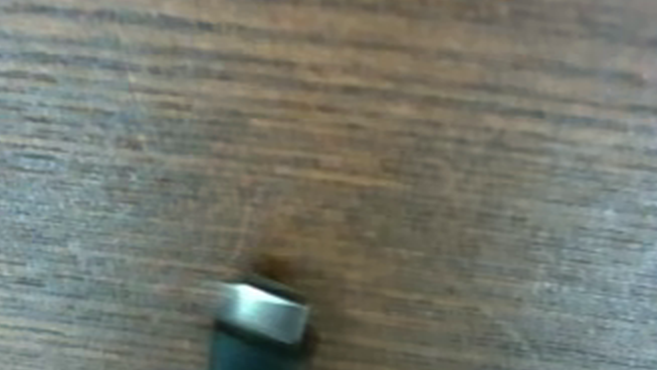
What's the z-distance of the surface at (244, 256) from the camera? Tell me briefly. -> 7.5 centimeters or so.
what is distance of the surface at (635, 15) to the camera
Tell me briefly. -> Around 5.8 centimeters.
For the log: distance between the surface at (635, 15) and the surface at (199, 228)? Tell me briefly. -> The distance is about 4.6 centimeters.
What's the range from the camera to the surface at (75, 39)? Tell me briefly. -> It's about 6.0 centimeters away.
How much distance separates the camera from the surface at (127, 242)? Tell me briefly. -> Approximately 7.4 centimeters.
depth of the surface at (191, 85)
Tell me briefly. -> Approximately 6.3 centimeters.
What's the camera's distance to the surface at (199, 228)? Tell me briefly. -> Around 7.2 centimeters.
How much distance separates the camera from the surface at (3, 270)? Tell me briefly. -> Looks like 7.7 centimeters.
